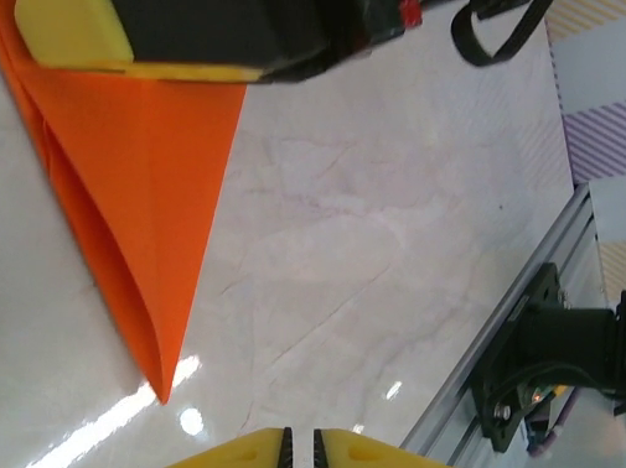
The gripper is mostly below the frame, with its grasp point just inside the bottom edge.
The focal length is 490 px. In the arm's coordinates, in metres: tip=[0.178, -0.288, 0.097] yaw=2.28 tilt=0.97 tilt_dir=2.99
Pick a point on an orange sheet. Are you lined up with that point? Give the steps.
Orange sheet: at (134, 150)
Where the gripper would land if it went straight down: (99, 406)
Offset right in the picture ≈ 0.007 m
Offset up in the picture ≈ 0.081 m
Picture right, in the arm's axes = (cos(yaw), sin(yaw)) = (cos(2.28), sin(2.28)) = (-0.651, 0.759)
Picture up, in the arm's axes = (-sin(yaw), cos(yaw)) = (-0.759, -0.651)
Move = offset right × picture right + offset up × picture up = 0.007 × (-0.651, 0.759) + 0.081 × (-0.759, -0.651) = (-0.066, -0.047) m
Goal = tip + move = (0.178, -0.288) + (-0.066, -0.047) = (0.112, -0.335) m
Length of the move = √((-0.066)² + (-0.047)²) = 0.081 m
Lined up (within 0.02 m)? 0.081 ≥ 0.02, so no
